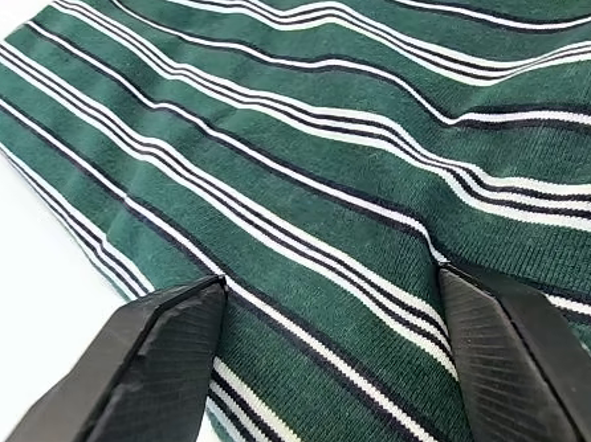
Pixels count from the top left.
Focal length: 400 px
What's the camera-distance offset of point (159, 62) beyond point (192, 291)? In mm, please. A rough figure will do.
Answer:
109 mm
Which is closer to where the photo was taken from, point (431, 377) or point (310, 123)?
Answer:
Point (431, 377)
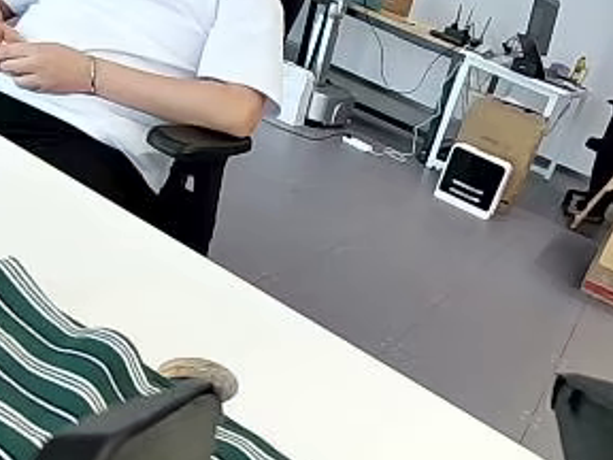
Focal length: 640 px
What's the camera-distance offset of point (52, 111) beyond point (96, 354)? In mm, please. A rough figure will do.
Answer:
782 mm
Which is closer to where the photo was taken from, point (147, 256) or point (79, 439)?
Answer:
Point (79, 439)
